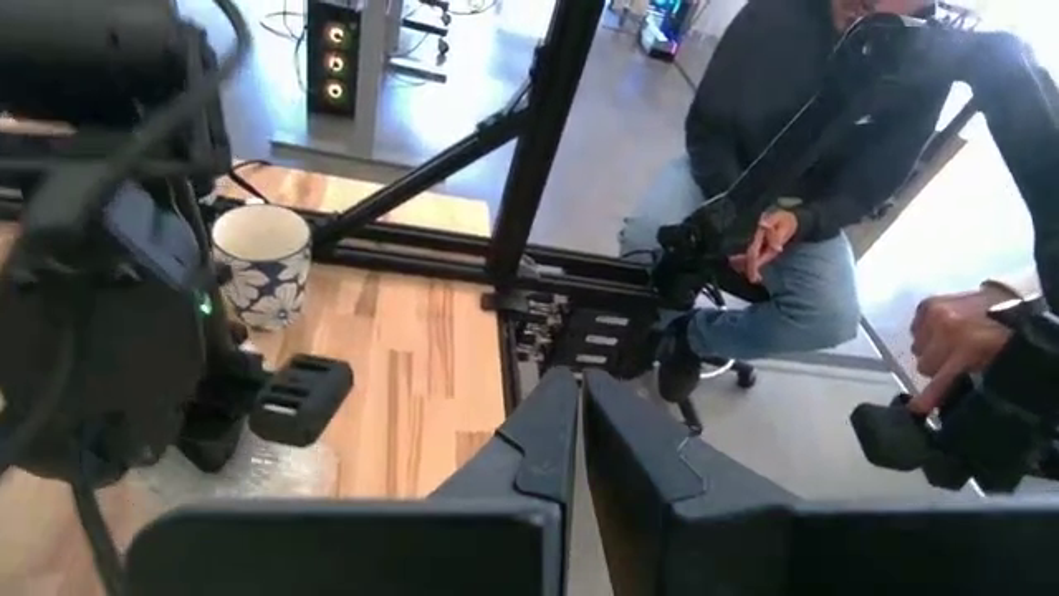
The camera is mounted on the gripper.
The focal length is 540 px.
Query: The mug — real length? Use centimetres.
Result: 12.0 cm.
